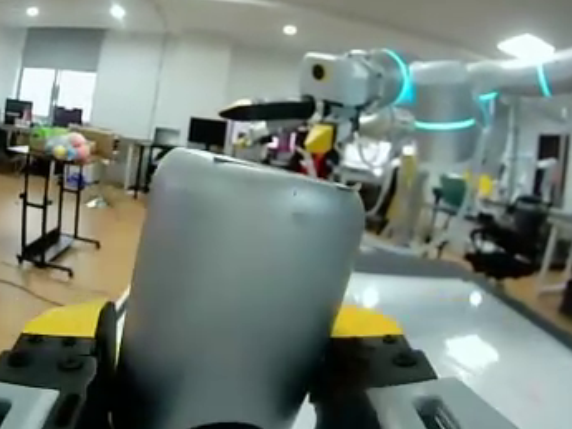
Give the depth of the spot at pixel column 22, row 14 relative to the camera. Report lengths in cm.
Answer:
332.6 cm
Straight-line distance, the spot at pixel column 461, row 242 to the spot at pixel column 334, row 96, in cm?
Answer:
366.6 cm
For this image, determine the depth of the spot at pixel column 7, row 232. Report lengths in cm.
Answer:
209.2 cm
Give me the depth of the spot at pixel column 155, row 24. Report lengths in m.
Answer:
4.068 m
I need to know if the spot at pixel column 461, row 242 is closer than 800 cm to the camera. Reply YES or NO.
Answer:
YES
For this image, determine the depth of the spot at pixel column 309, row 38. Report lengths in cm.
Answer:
439.8 cm
